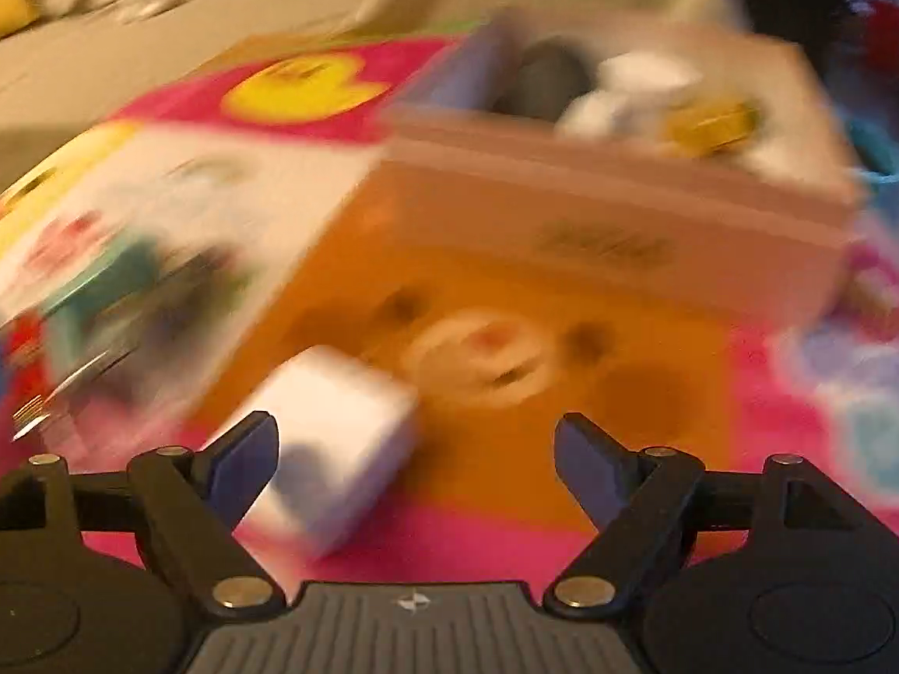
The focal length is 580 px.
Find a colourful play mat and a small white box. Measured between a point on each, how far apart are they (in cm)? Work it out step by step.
Colourful play mat: at (858, 383), depth ≈ 18.2 cm
Small white box: at (340, 441), depth ≈ 16.3 cm
Difference in the image plane ≈ 20.1 cm
Depth difference = 18.2 - 16.3 = 1.9 cm
Total distance = √(difference in the image plane² + depth difference²) = √(20.1² + 1.9²) = 20.2 cm
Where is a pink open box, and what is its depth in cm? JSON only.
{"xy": [624, 196], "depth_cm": 19.9}
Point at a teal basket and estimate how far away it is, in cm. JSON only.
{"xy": [881, 157], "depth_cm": 106.0}
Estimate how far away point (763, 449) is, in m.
0.169
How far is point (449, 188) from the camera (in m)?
0.230
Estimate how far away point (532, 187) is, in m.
0.213
